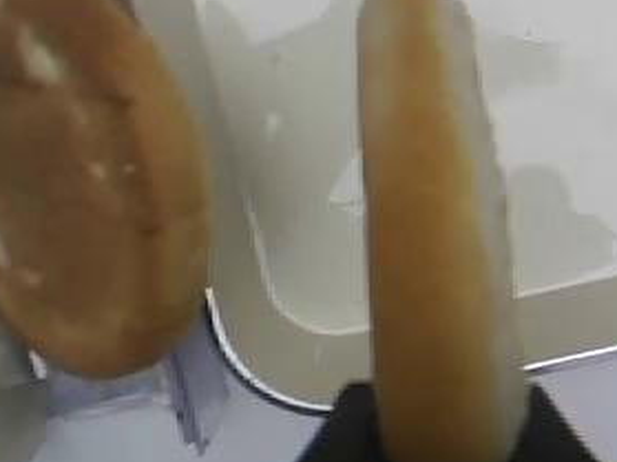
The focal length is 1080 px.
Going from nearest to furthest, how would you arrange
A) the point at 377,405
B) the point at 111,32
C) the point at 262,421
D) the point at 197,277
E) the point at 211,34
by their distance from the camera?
the point at 377,405, the point at 111,32, the point at 197,277, the point at 211,34, the point at 262,421

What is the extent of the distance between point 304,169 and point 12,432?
0.300ft

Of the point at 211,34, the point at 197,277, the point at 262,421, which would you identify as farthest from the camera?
the point at 262,421

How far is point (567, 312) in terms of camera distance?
265 mm

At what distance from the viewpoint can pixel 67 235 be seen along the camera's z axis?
22.9 centimetres

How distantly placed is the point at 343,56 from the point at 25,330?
3.75 inches

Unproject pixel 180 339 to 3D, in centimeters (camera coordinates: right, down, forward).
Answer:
(-2.7, 2.3, 23.6)

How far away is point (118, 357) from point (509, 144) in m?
0.105

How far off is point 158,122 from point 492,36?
9.0 cm

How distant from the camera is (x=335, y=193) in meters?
0.269

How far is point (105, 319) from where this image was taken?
0.758ft

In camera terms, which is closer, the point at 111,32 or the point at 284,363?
the point at 111,32

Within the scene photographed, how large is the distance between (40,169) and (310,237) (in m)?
0.072

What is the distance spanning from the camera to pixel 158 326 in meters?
0.229

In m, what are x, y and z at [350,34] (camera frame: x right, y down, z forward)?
(0.010, -0.047, 0.257)

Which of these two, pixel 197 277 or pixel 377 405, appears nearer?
pixel 377 405

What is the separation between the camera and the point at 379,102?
0.113 meters

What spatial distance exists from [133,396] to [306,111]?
0.086 m

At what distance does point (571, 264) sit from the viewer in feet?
0.888

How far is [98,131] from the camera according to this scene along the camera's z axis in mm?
213

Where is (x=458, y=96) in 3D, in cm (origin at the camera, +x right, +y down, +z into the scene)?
(1.6, -1.4, 11.3)

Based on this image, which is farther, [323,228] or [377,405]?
[323,228]

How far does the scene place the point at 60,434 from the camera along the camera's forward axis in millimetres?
291
